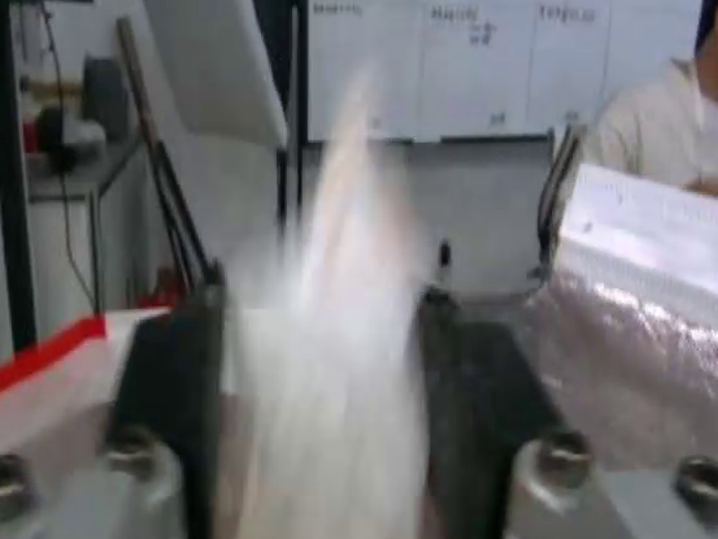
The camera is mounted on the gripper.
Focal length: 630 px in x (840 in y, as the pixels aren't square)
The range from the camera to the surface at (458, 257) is 3.40 m.
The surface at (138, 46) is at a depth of 2.74 m.
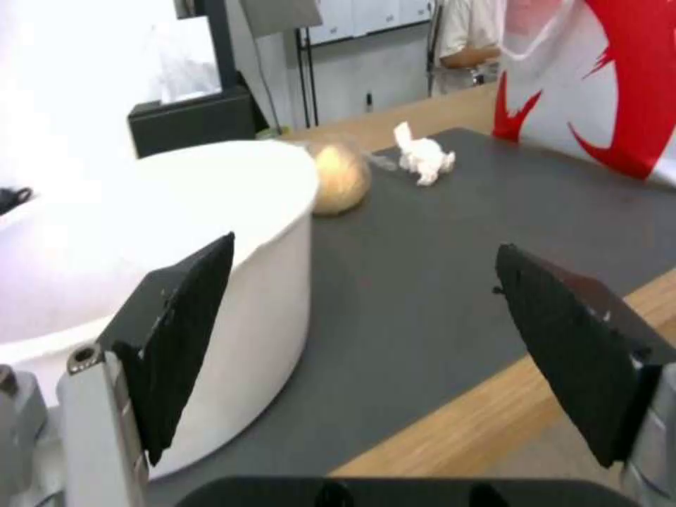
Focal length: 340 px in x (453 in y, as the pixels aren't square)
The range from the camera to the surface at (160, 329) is 0.08 m.
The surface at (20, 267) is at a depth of 0.23 m.
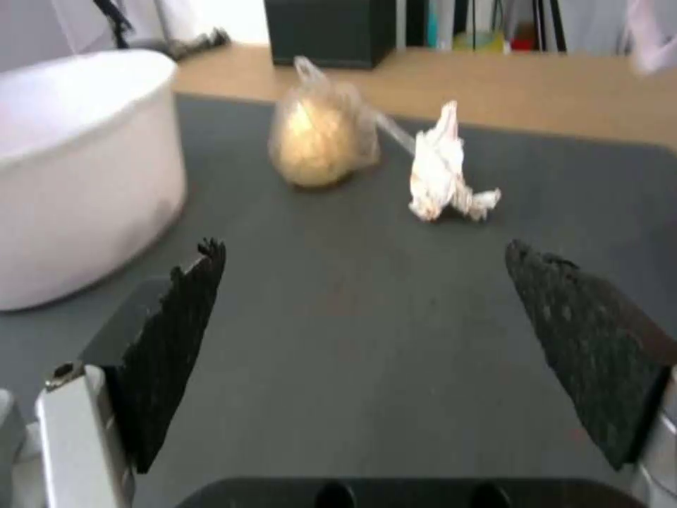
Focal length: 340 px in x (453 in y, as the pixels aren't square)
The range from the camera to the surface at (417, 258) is 0.26 m.
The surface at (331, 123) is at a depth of 0.31 m.
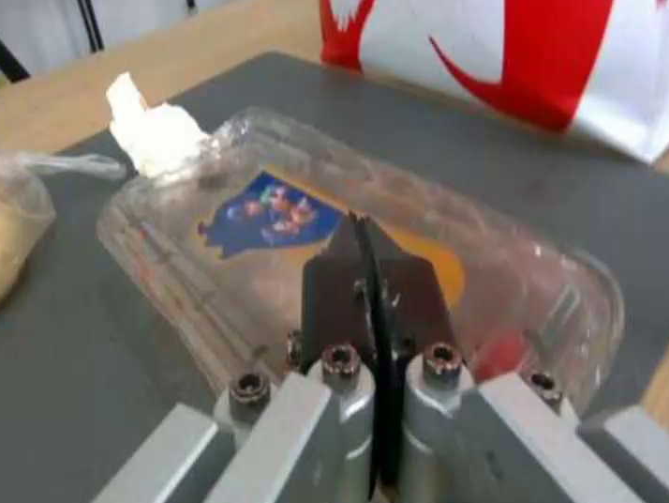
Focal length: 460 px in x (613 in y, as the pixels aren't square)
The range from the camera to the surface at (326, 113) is 0.35 m.
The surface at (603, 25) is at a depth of 0.24 m.
